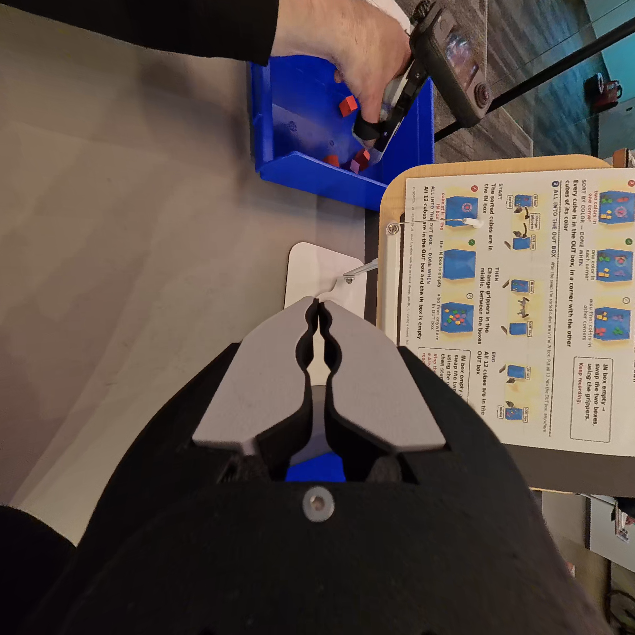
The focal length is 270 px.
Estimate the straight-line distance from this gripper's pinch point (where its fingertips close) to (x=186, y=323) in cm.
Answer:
24.3

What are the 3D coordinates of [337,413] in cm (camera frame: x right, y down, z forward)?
(0.5, 2.6, 7.2)

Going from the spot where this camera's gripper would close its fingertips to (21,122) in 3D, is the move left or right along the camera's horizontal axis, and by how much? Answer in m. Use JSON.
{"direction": "left", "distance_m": 0.271}

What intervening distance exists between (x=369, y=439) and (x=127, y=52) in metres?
0.444

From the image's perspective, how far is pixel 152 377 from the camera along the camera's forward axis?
0.305m

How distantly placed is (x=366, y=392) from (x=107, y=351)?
0.312 m

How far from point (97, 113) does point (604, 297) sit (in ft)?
1.787

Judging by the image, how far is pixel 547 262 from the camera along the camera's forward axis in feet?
0.886

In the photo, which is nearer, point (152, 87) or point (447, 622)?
point (447, 622)

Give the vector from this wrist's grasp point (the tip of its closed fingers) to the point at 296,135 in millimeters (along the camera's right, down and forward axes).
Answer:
(-33, -274, 269)

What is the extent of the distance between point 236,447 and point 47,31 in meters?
0.428

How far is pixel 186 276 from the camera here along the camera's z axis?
12.83 inches

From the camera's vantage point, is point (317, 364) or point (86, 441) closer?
point (86, 441)

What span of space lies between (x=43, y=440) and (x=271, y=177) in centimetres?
38.6

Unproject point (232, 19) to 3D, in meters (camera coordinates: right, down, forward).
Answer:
(-0.075, -0.263, 0.235)

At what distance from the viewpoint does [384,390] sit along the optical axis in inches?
3.09

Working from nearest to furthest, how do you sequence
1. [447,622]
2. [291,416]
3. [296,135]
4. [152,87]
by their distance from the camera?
[447,622] < [291,416] < [152,87] < [296,135]

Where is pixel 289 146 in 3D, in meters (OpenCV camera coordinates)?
(-0.043, -0.261, 0.407)

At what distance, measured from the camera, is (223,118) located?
0.350m

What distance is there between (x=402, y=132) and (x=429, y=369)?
1.820 feet

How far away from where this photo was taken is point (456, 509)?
0.163ft

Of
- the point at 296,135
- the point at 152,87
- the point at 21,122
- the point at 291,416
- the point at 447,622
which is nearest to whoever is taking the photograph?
the point at 447,622

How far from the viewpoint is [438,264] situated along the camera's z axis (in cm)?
28.9

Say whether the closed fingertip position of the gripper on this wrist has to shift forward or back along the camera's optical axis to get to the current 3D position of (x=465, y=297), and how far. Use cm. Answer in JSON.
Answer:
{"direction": "forward", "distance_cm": 13.9}

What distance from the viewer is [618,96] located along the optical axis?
4.789 metres

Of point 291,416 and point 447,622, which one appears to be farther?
point 291,416

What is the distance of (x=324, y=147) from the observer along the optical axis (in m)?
0.444
